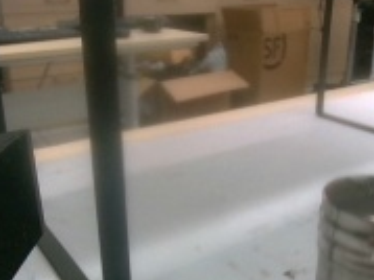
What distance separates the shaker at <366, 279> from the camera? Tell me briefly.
The shaker at <366, 279> sits 0.16 m from the camera.
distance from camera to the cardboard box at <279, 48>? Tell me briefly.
The cardboard box at <279, 48> has a depth from the camera of 2.77 m.
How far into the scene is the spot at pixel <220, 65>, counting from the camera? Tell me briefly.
Seen from the camera, the spot at pixel <220, 65> lies at a depth of 2.62 m.
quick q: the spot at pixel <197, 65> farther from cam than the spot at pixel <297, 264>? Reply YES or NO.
YES.
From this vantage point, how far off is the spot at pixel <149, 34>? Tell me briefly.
In camera coordinates, the spot at pixel <149, 34> has a depth of 1.58 m.
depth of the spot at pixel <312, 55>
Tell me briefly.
In camera coordinates, the spot at pixel <312, 55> has a depth of 3.10 m.
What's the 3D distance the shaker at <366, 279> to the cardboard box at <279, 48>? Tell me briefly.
The distance from the shaker at <366, 279> to the cardboard box at <279, 48> is 2.73 m.
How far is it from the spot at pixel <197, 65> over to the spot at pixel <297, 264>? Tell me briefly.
From the spot at pixel <197, 65> to the spot at pixel <297, 264> it is 2.35 m.
